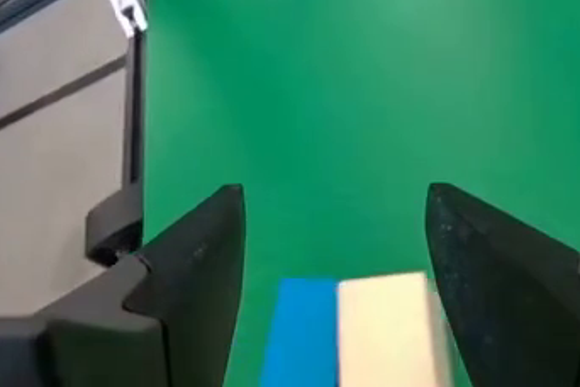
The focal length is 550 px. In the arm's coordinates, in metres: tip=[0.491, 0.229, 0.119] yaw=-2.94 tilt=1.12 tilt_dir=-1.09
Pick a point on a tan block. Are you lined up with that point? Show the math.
Tan block: at (389, 338)
Spot straight below the gripper: (473, 345)
Offset right in the image ~ -0.018 m
Offset up in the image ~ -0.003 m
Image right, in the arm's axes = (cos(yaw), sin(yaw)) = (cos(-2.94), sin(-2.94)) = (-0.980, -0.200)
Image up, in the arm's axes = (-sin(yaw), cos(yaw)) = (0.200, -0.980)
Move = offset right * image right + offset up * image up = -0.018 * (-0.980, -0.200) + (-0.003) * (0.200, -0.980) = (0.017, 0.007) m
New position = tip + move = (0.491, 0.229) + (0.017, 0.007) = (0.508, 0.236) m
Distance to move = sqrt(0.017**2 + 0.007**2) = 0.018 m
Lined up (within 0.02 m)? 0.018 < 0.02, so yes
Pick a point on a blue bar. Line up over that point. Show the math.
Blue bar: at (304, 347)
Spot straight below the gripper: (473, 345)
Offset right in the image ~ -0.053 m
Offset up in the image ~ 0.002 m
Image right, in the arm's axes = (cos(yaw), sin(yaw)) = (cos(-2.94), sin(-2.94)) = (-0.980, -0.200)
Image up, in the arm's axes = (-sin(yaw), cos(yaw)) = (0.200, -0.980)
Move = offset right * image right + offset up * image up = -0.053 * (-0.980, -0.200) + 0.002 * (0.200, -0.980) = (0.052, 0.009) m
New position = tip + move = (0.491, 0.229) + (0.052, 0.009) = (0.543, 0.238) m
Distance to move = sqrt(0.052**2 + 0.009**2) = 0.053 m
Lined up already (within 0.02 m)? 0.053 >= 0.02, so no
